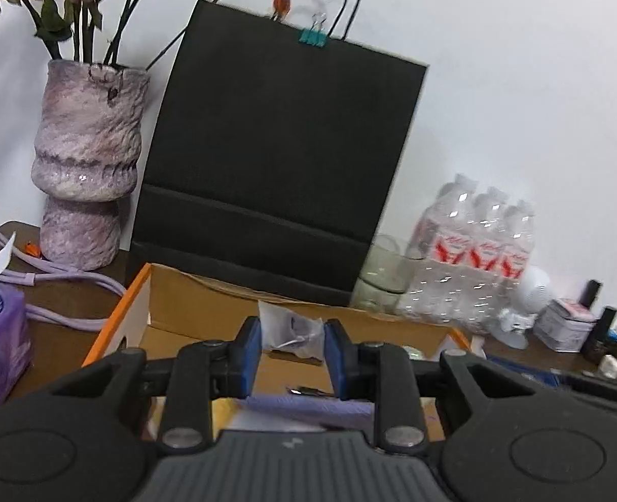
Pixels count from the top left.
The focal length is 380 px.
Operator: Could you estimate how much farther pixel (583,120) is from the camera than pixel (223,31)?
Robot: 7.2 inches.
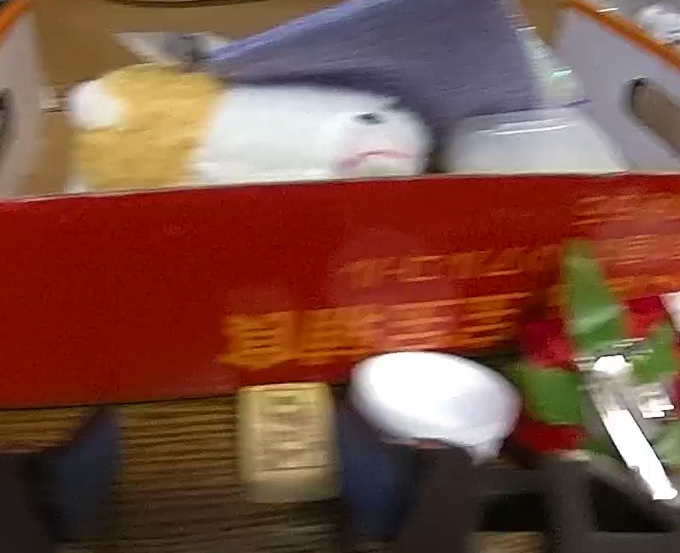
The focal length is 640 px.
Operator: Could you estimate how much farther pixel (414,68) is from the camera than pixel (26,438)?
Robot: 1.8 inches.
